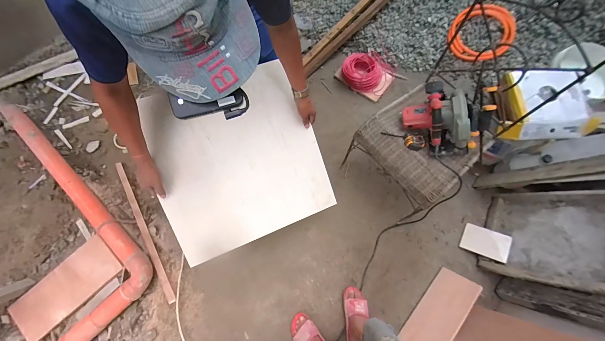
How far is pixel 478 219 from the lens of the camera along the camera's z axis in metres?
1.499

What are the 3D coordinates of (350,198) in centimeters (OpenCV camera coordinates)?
(28.1, 16.1, 156.9)

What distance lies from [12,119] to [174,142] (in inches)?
53.36

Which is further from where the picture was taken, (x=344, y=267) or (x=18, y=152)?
(x=18, y=152)

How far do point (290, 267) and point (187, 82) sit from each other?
112.3cm

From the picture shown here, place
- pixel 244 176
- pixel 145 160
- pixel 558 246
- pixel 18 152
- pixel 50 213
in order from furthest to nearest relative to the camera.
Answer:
pixel 18 152 > pixel 50 213 > pixel 558 246 > pixel 244 176 > pixel 145 160

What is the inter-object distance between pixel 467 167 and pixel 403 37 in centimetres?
127.8

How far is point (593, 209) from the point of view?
4.029 feet

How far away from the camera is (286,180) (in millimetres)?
1072

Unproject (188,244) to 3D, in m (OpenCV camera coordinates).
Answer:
(-0.419, 0.271, 0.986)

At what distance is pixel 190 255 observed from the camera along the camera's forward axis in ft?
3.247

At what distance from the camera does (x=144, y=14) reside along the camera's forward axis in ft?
0.947

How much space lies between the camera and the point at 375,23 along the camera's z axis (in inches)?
75.32

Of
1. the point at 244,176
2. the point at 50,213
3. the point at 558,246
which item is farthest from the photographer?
the point at 50,213

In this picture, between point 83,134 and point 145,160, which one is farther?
point 83,134

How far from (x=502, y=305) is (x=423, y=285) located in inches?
13.65

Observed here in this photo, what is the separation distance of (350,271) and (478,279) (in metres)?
0.633

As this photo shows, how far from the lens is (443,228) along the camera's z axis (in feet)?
4.748

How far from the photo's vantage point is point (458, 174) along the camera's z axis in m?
1.067

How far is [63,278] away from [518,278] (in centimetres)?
208.3

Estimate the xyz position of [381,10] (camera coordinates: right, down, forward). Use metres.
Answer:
(0.568, -1.144, 1.928)

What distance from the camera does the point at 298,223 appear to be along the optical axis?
1.385 meters

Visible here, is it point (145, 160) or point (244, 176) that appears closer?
point (145, 160)
